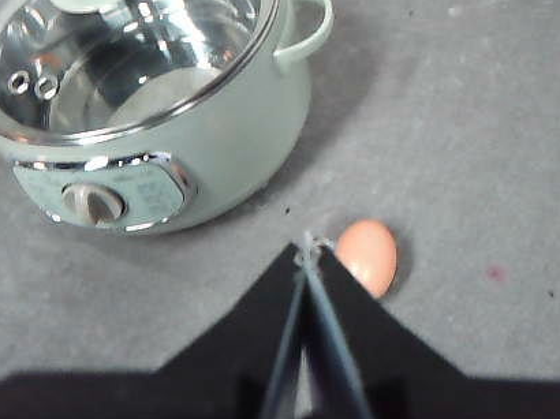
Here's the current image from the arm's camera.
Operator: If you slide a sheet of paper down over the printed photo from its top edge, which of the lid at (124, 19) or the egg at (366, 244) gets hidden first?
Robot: the lid
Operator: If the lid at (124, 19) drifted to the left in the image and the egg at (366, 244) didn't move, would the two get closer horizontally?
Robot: no
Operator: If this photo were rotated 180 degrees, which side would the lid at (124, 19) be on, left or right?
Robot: right
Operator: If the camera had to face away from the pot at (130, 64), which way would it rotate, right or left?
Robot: right
